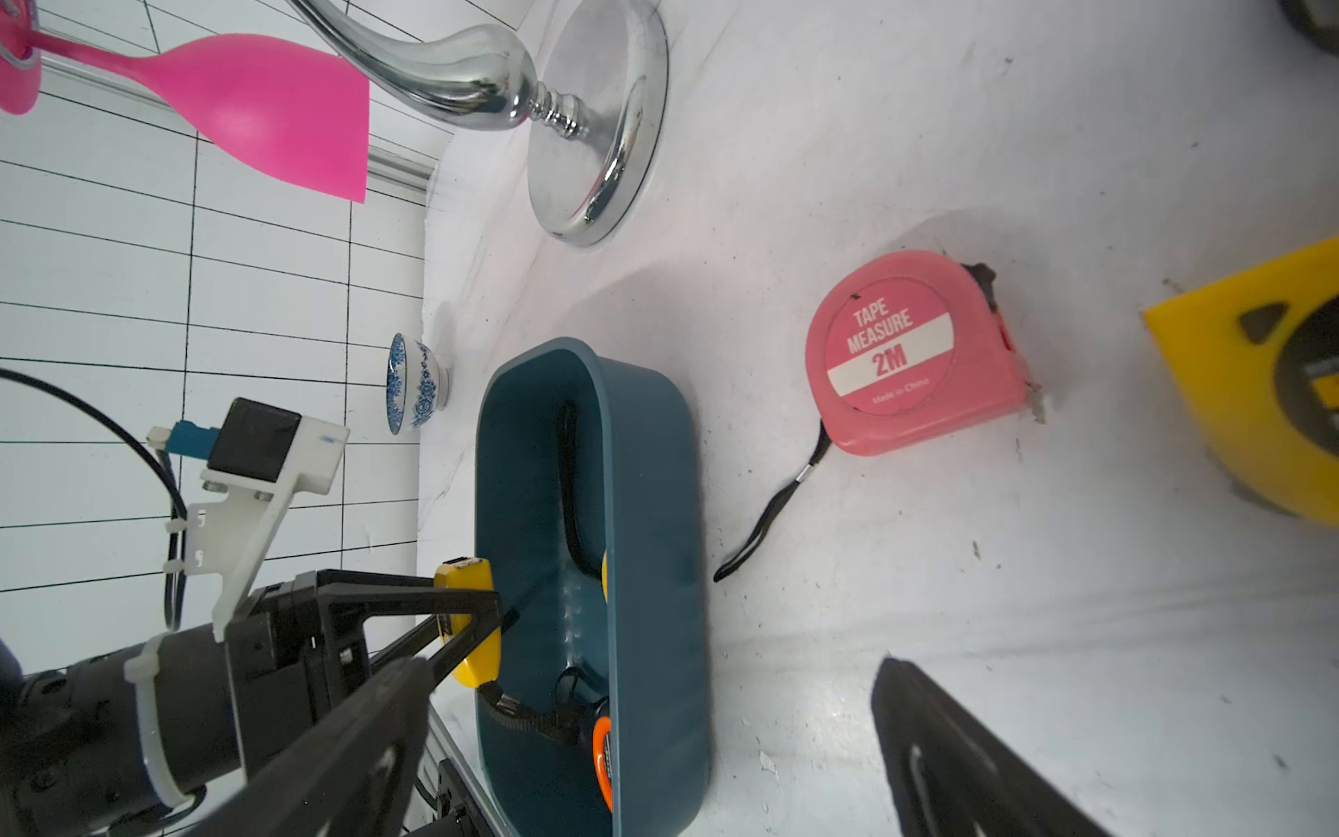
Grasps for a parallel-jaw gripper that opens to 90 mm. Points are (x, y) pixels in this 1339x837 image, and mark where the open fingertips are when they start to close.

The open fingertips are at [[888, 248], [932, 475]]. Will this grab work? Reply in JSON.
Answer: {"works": true}

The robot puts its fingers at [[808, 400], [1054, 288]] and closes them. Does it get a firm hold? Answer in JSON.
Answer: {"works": true}

